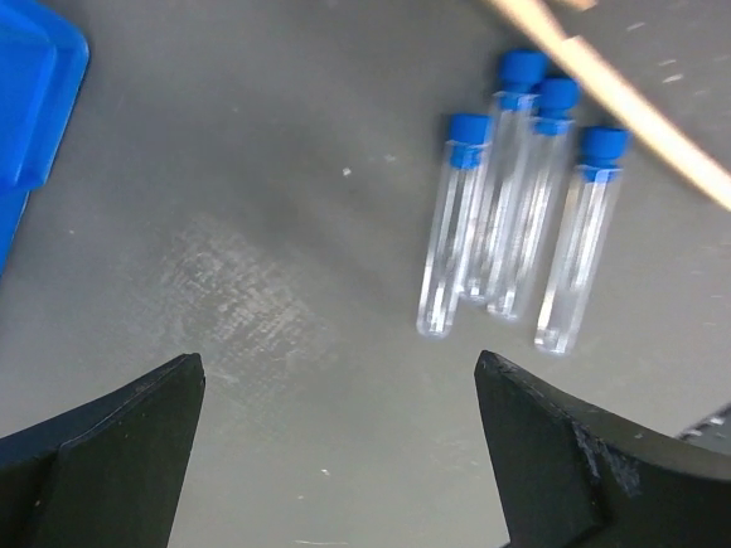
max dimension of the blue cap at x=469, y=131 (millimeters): 17
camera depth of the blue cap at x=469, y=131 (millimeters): 161
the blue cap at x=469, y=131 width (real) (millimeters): 12
